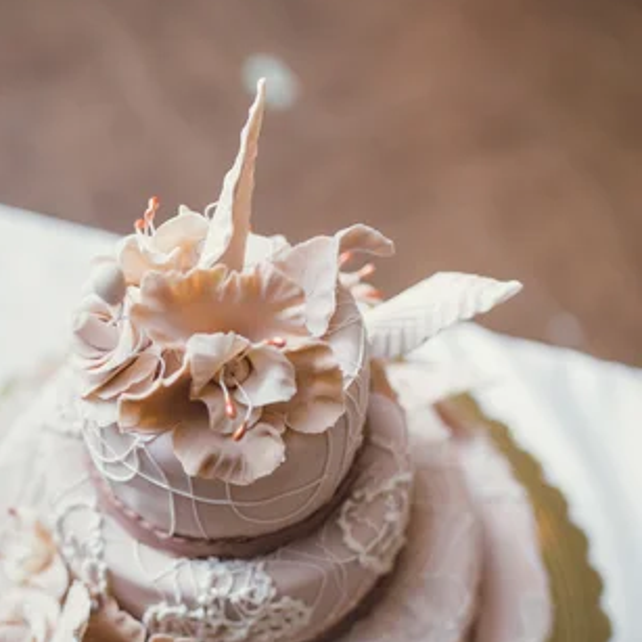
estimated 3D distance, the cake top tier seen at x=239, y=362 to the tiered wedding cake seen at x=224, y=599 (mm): 127
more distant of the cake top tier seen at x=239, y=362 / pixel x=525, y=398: pixel x=525, y=398
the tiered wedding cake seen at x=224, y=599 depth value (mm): 886
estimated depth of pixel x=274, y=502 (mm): 870
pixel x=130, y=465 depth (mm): 868
